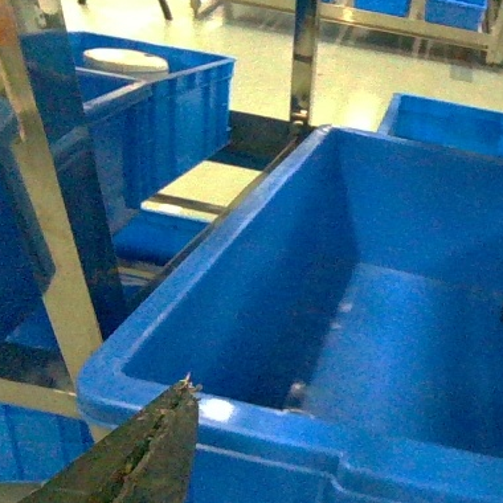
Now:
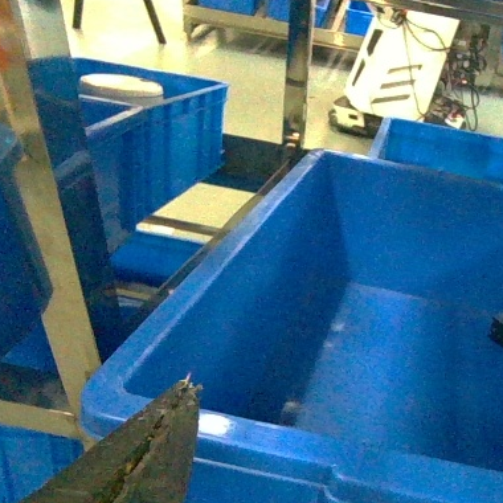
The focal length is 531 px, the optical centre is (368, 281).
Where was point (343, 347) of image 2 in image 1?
[351, 329]
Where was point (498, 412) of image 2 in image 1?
out of view
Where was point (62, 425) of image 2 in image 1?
[67, 405]
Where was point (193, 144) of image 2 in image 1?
[199, 121]
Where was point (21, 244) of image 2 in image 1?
[18, 220]
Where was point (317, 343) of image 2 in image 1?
[324, 324]
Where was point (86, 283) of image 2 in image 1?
[87, 262]
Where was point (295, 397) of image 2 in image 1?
[302, 380]
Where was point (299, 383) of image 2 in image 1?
[306, 365]
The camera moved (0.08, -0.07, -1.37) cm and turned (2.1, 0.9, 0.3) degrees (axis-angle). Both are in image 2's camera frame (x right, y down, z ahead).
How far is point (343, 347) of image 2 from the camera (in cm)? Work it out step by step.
Same point in image 1: (351, 329)
Lens distortion: small
With the camera's turn undone = (351, 329) rotated by (-2.1, -0.9, -0.3) degrees = (343, 349)
Parallax in y = 349 - 347 = 2 px, too small to triangulate
Depth ≈ 58.9 cm
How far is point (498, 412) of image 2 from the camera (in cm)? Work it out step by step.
Same point in image 1: out of view, so can't triangulate
Depth ≈ 53.8 cm
